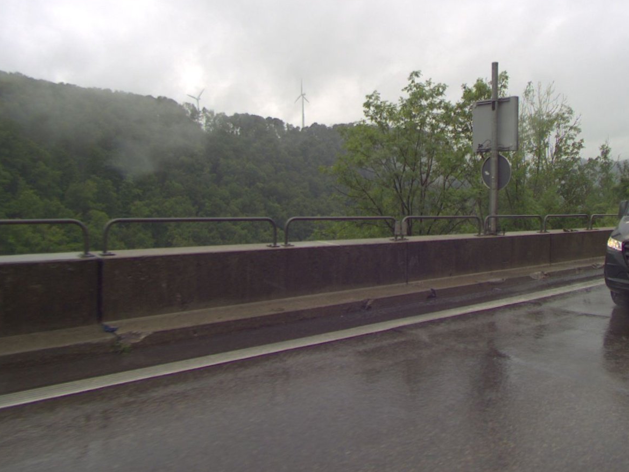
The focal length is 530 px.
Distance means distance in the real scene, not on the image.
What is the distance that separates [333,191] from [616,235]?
526 inches

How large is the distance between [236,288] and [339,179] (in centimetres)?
1214

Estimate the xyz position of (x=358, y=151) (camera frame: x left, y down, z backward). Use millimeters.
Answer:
(-1401, -2575, -16692)

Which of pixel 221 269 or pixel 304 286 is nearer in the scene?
pixel 221 269

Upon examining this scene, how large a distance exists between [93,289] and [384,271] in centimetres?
448

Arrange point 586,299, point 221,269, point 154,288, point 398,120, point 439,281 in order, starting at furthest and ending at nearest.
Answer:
1. point 398,120
2. point 439,281
3. point 586,299
4. point 221,269
5. point 154,288

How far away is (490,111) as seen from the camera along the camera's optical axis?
1124 centimetres

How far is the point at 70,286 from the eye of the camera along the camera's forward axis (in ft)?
19.5

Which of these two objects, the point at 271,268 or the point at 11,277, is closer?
the point at 11,277

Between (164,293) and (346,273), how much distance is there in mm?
2876

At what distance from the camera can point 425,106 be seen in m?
18.7

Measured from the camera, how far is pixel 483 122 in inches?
450

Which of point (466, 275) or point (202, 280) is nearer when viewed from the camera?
point (202, 280)

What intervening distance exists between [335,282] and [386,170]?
36.0ft

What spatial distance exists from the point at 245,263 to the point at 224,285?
398 millimetres

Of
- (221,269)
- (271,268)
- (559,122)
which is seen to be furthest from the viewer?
(559,122)

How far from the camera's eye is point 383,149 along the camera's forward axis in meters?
17.0

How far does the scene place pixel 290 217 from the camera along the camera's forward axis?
25.3ft

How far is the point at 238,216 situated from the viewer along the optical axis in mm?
7279

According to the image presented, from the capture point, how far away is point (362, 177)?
20.2 m

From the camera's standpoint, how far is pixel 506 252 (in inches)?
434

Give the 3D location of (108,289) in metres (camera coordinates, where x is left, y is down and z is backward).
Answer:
(2.27, 0.57, -6.17)

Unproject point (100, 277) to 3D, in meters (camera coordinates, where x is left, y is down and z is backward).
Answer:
(2.34, 0.43, -6.13)
